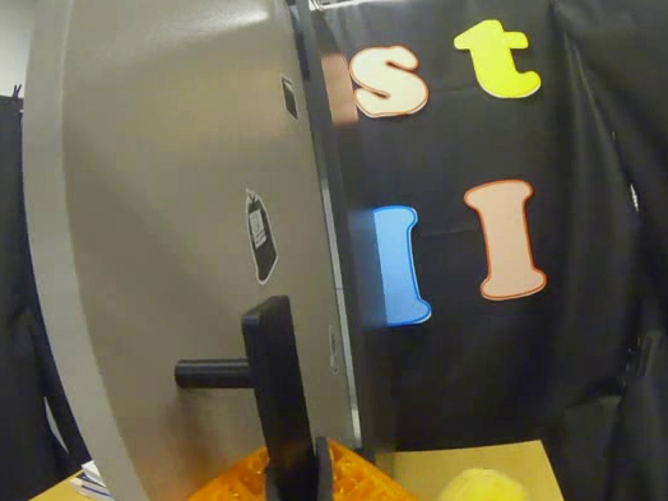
Q1. how far apart pixel column 1, row 436 and the door handle at column 274, row 379
A1. About 99.2 centimetres.

Q2. Which one's nearer, pixel column 460, row 106 or the door handle at column 274, row 379?
A2. The door handle at column 274, row 379.

Q3. Please compare pixel column 135, row 74 and pixel column 472, row 344 and say which is nearer to the camera.
A3. Pixel column 135, row 74.

Q4. Which lies at the greater depth: pixel column 1, row 436 or pixel column 576, row 88?
A4. Pixel column 576, row 88.

Q5. In this picture, how far from the camera is pixel column 636, row 383?
A5. About 73.0 centimetres.

Q6. depth of pixel column 622, row 277
A6. About 80.9 centimetres.

Q7. I want to know how far pixel column 622, row 277 is from pixel column 636, row 383.
A7. About 29.2 centimetres.

